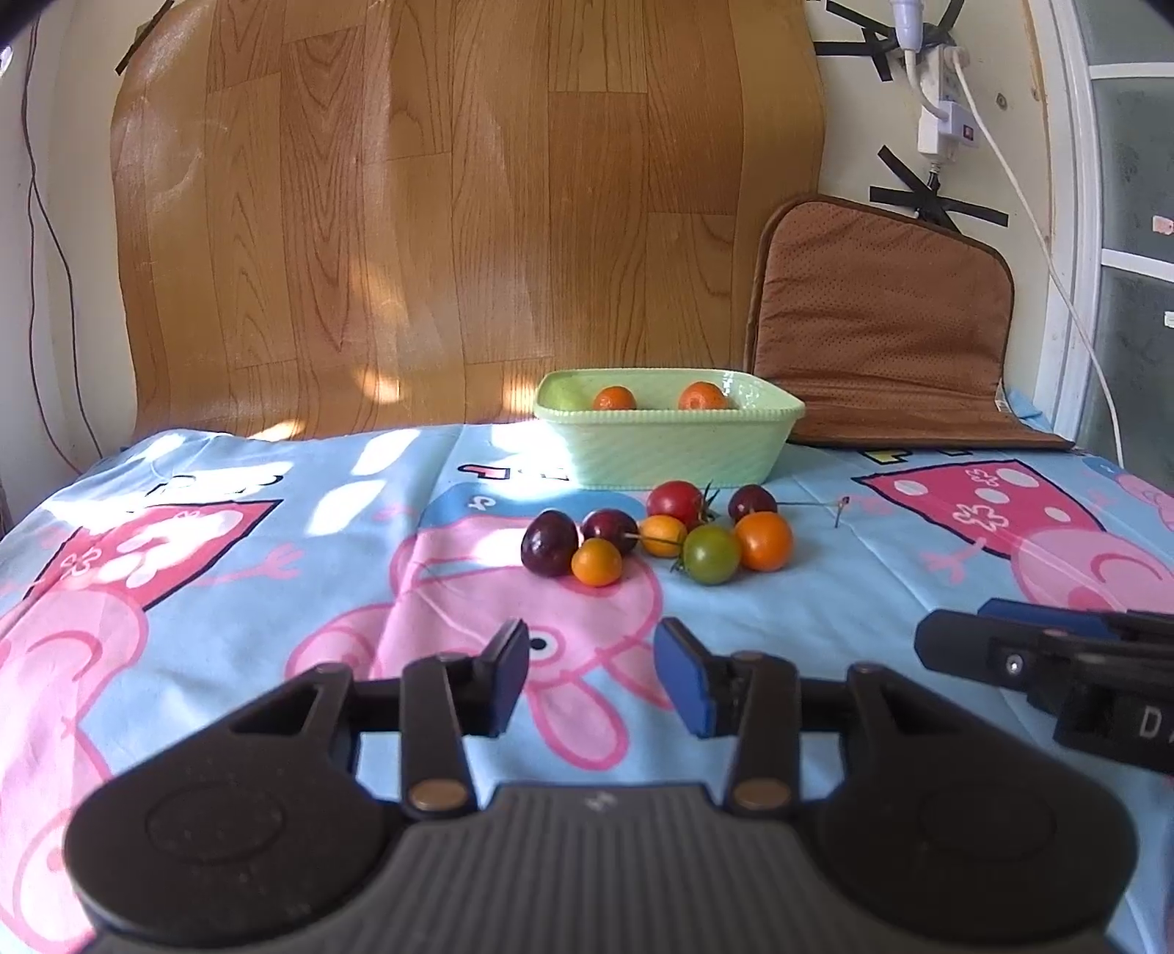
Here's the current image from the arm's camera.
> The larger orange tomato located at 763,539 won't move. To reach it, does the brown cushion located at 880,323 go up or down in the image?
Down
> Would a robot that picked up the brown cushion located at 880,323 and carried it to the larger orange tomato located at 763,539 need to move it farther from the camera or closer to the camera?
Closer
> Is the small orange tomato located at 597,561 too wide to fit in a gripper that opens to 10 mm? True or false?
True
